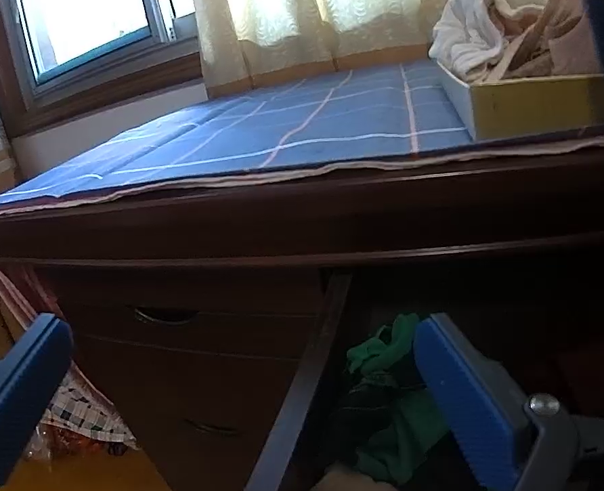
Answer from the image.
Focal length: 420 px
Input: Farther one, pixel column 15, row 429 or pixel column 79, row 74? Tell me briefly.
Output: Pixel column 79, row 74 sits farther back.
Input: how far is pixel column 79, row 74 from pixel column 131, row 444 in real life
(Unit: cm) A rough figure will do. Tell me briefly.
Output: 101 cm
Input: If I drew a straight line from pixel column 15, row 429 to pixel column 493, row 385, how long would it be (cm)? A rough figure will do. Tell me briefly.
Output: 10 cm
Input: Now find how far pixel column 462, row 168 is from pixel column 128, row 150. (Unit: cm) A rough figure will do. Tell me briefly.
Output: Straight line: 34 cm.
